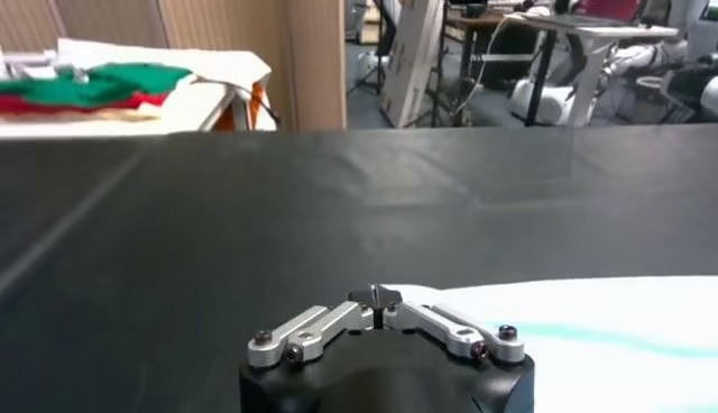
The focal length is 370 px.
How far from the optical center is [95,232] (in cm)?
30.6

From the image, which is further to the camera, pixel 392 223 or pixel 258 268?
pixel 392 223

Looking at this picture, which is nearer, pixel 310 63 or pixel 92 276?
pixel 92 276

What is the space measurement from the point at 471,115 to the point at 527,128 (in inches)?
103.43

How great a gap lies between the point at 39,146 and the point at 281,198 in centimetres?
33.6

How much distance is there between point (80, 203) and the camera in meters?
0.343

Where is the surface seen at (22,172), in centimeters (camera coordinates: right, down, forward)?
(-36.2, -3.8, 39.2)

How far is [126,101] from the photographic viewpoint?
0.513 metres

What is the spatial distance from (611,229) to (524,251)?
0.092m

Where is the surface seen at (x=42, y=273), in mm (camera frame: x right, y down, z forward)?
(-232, 48, 267)

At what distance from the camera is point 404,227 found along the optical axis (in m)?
0.316

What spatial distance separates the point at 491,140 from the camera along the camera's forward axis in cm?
46.5

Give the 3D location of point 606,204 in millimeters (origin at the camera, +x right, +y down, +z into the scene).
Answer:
(234, -3, 346)

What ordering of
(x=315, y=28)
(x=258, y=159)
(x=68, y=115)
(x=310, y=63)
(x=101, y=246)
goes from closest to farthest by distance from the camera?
(x=101, y=246)
(x=258, y=159)
(x=68, y=115)
(x=315, y=28)
(x=310, y=63)

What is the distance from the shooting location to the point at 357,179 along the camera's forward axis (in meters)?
0.385

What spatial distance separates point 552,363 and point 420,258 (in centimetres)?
11.0

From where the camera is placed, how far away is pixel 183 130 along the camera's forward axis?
1.607 feet

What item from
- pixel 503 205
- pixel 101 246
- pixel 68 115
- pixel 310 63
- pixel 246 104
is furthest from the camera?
pixel 310 63

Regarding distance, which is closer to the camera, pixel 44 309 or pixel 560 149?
pixel 44 309

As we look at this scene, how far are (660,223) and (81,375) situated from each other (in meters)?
0.441

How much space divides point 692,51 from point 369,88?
2486mm

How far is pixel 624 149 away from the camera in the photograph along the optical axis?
447 millimetres

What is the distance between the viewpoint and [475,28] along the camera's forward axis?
193.1 cm
